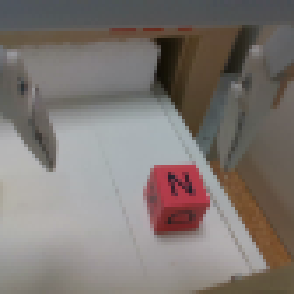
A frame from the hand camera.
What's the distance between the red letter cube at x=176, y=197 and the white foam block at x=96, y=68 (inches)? Around 6 in.
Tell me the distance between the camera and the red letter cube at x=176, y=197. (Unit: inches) Estimated at 10 in.
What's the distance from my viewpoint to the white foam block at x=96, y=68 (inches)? 13 in or so.
